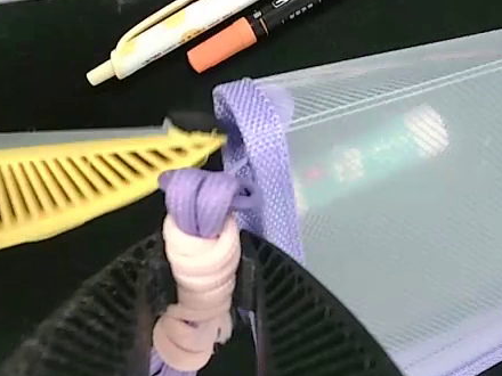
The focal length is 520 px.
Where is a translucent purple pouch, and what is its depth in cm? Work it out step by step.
Pixel: (422, 189)
Endpoints: (431, 44), (496, 363)
Size in pixels = √((496 - 431)² + (363 - 44)²) = 326 px
Real size ≈ 15.3 cm
Depth = focal length × real size / size in pixels = 520 × 15.3 / 326 = 24.4 cm
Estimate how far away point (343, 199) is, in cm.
22.1
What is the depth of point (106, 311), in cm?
10.3
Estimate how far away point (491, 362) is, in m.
0.247
